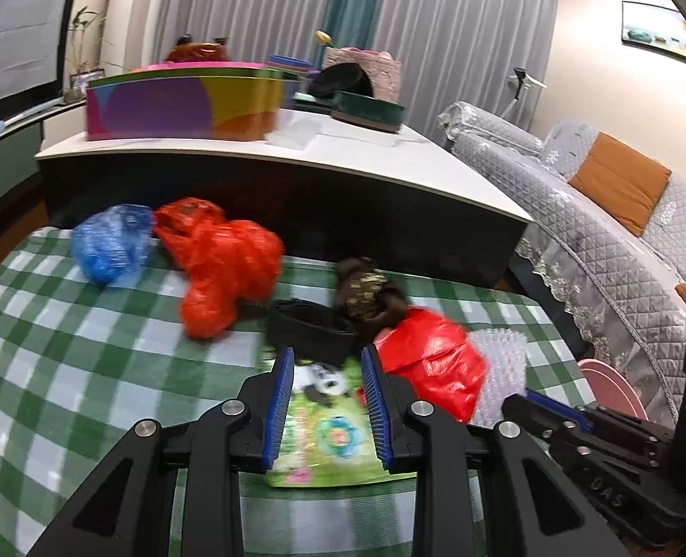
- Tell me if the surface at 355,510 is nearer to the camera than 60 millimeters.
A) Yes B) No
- B
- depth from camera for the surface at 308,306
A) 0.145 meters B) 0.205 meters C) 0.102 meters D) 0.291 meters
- B
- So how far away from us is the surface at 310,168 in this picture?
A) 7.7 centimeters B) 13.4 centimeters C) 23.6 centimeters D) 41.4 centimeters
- C
